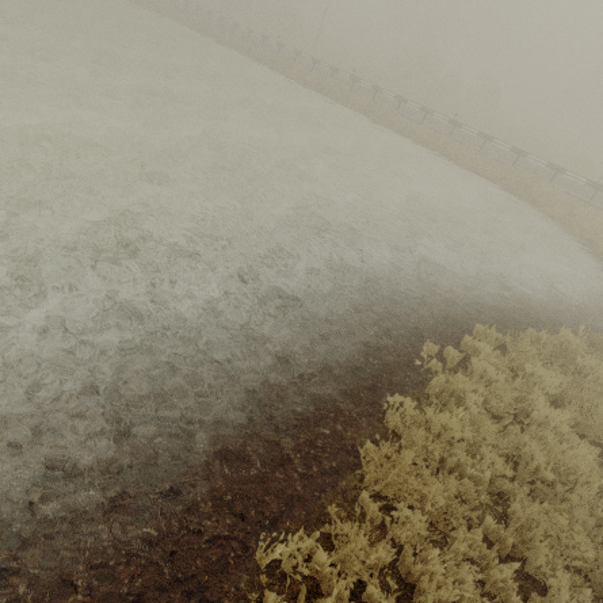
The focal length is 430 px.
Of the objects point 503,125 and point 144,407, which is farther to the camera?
point 503,125

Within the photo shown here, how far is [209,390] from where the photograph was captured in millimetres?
5727

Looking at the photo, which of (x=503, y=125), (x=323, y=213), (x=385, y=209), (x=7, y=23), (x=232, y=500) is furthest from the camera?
(x=503, y=125)

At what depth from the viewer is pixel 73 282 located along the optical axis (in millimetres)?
6691

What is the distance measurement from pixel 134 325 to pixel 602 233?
17.7 metres

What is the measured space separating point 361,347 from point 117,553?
4.76 meters

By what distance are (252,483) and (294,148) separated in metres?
14.4

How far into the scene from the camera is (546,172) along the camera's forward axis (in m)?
24.4

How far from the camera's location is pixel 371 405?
21.1 feet

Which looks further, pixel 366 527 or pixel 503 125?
pixel 503 125

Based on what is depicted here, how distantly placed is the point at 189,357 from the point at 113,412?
137 cm

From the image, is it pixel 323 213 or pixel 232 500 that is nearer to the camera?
pixel 232 500

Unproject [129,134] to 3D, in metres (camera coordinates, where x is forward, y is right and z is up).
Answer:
(12.87, -5.32, 5.13)

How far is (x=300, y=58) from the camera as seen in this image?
3395 centimetres

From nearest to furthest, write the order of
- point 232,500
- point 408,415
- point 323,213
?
point 232,500
point 408,415
point 323,213

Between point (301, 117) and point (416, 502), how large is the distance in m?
20.4

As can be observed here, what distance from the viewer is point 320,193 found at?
44.0ft

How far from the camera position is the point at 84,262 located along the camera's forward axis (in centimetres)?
720

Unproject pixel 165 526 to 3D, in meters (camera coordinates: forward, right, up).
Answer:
(4.19, -1.34, -2.20)

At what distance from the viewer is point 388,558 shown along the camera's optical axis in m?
4.40

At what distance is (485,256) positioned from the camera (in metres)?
13.0

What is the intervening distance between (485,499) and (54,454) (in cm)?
513

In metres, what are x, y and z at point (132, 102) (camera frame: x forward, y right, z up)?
(15.63, -6.37, 7.45)
